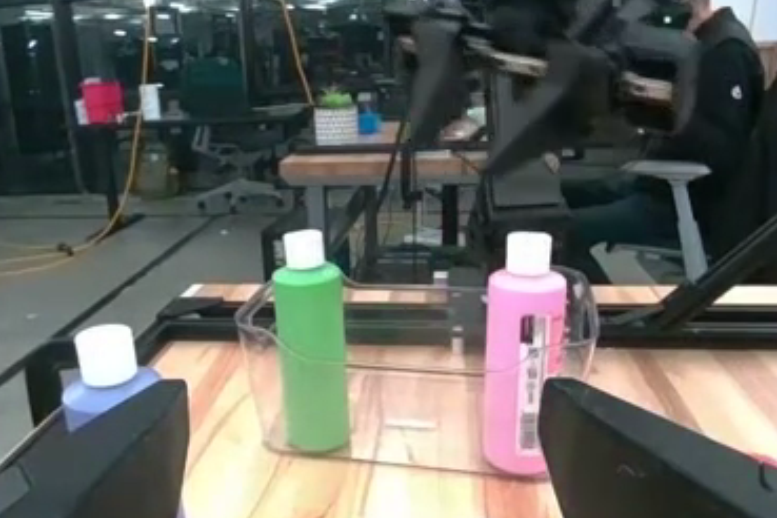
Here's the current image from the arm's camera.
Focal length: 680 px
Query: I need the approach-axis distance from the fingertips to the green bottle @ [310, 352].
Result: Roughly 35 centimeters
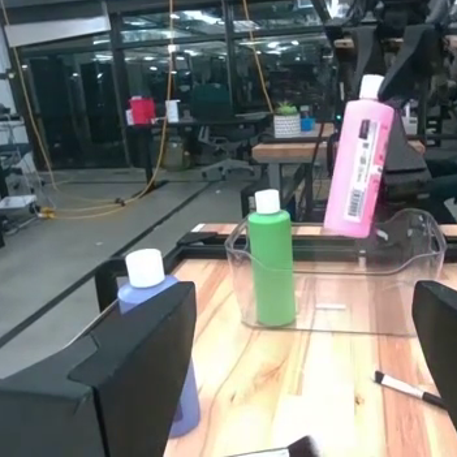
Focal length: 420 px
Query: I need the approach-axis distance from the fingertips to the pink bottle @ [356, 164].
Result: Roughly 32 centimeters
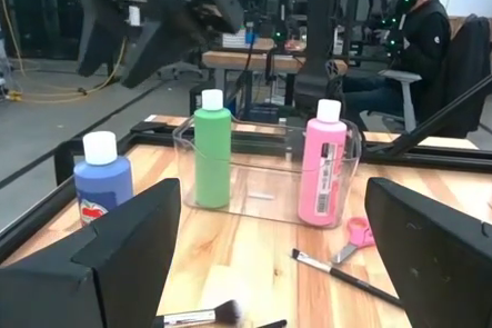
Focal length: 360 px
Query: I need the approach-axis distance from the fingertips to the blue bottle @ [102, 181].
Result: Roughly 18 centimeters
